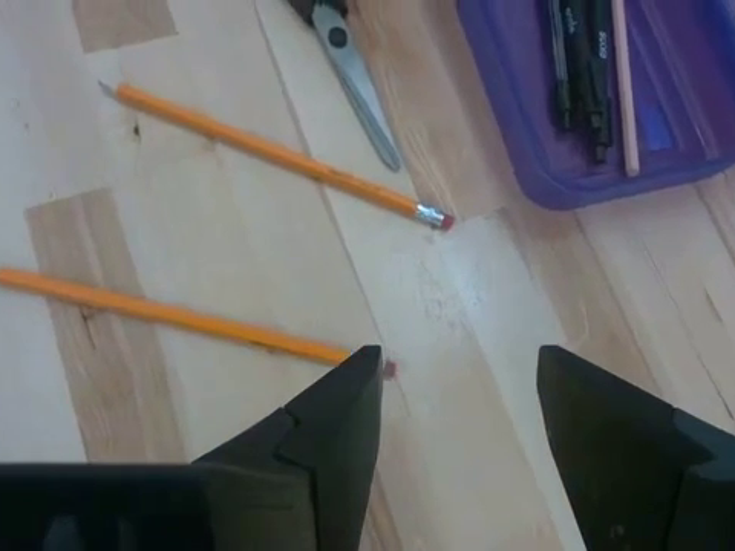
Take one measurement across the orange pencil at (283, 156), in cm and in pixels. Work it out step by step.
Real span ~ 19.1 cm
Endpoints: (100, 83), (452, 224)
Span in pixels = sqrt((452 - 100)**2 + (224 - 83)**2) = 379 px
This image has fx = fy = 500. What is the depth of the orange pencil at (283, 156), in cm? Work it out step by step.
Depth = focal length * real span / span in pixels = 500 * 19.1 / 379 = 25.2 cm
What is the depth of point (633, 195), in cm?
27.8
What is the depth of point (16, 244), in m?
0.222
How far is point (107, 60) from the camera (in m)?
0.251
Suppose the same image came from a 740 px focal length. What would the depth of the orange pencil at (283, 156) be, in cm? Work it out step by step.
Depth = focal length * real span / span in pixels = 740 * 19.1 / 379 = 37.3 cm
